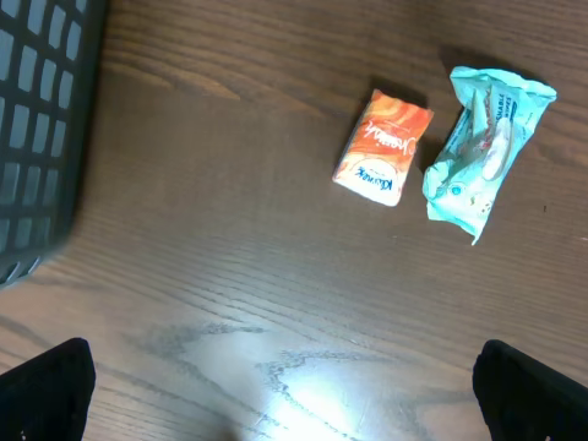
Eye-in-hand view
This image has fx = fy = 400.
<question>Counting everything to the gripper's left as seen by the camera, is the orange packet located at x=373, y=169 one of the things counted?</question>
<answer>no</answer>
<question>Which edge of the teal packet located at x=504, y=99, left or right as the camera sees it, should a person grab to hold it at the end nearest the gripper?</question>
<answer>left</answer>
<question>If the arm on the image's right takes whichever of the two is further right, which does it take, the teal packet located at x=504, y=99 or the orange packet located at x=373, y=169?</question>
<answer>the teal packet</answer>
